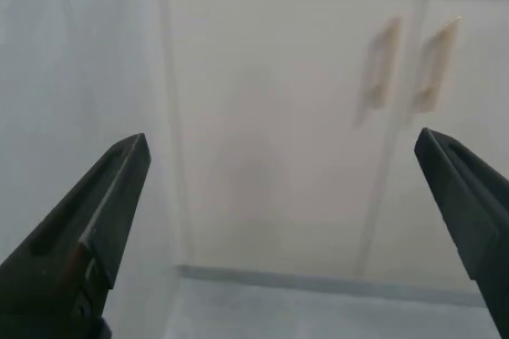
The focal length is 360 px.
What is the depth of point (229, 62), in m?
0.60
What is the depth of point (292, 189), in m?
0.73
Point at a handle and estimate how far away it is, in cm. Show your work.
Position in the image: (444, 38)
Edge pixels: (426, 109), (447, 23)
Span in the image = sqrt((447 - 426)**2 + (109 - 23)**2) = 89 px
Actual span ~ 13.7 cm
Depth = focal length * actual span / span in the image = 360 * 13.7 / 89 = 55.4 cm
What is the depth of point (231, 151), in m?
0.69
